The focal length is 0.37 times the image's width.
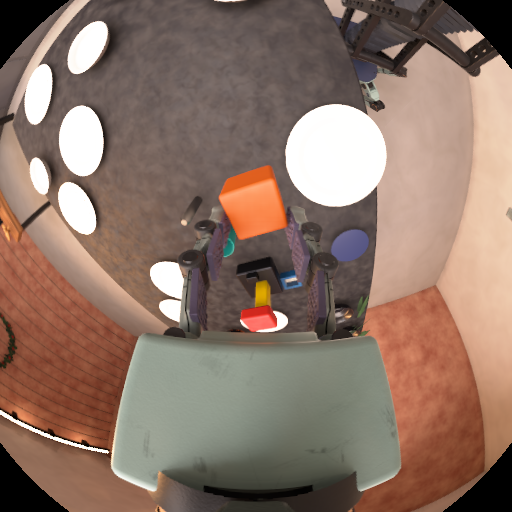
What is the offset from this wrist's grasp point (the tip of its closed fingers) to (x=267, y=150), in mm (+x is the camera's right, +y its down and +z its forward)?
(28, -256, 308)

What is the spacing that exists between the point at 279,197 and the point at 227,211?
0.121ft

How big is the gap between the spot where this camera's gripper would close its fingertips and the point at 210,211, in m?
0.48

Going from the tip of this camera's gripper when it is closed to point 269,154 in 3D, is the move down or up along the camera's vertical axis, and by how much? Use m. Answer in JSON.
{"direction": "up", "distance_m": 0.248}

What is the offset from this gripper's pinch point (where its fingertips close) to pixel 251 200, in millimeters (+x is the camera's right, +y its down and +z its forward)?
(-5, -17, -15)

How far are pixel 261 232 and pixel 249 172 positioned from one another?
4.9 cm

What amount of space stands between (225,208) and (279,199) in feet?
0.12

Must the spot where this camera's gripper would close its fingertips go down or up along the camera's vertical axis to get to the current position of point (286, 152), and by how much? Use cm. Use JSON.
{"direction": "up", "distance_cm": 24.5}

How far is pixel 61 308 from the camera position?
2.13 metres

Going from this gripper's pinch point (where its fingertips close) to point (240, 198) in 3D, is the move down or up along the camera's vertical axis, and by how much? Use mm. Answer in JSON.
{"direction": "up", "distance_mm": 18}

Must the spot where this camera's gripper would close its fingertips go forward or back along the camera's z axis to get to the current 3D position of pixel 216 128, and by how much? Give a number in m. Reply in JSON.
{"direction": "forward", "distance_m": 0.268}

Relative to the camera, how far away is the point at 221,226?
0.412 feet

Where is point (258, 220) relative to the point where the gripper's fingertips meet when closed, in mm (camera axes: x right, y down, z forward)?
(0, -5, -5)

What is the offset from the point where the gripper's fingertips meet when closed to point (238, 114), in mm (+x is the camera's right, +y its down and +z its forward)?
(-45, -331, 243)

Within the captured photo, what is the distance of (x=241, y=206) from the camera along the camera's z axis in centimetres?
12.6

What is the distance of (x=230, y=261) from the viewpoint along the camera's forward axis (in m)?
0.72

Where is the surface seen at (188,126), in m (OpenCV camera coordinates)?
(-0.177, -0.340, 0.399)

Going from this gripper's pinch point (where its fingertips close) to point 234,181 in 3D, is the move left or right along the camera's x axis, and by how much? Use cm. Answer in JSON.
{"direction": "left", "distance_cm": 1.8}

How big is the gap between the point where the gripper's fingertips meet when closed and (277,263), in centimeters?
59.2

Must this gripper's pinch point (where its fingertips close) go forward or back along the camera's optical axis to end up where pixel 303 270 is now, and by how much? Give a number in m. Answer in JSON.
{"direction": "back", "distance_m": 0.032}
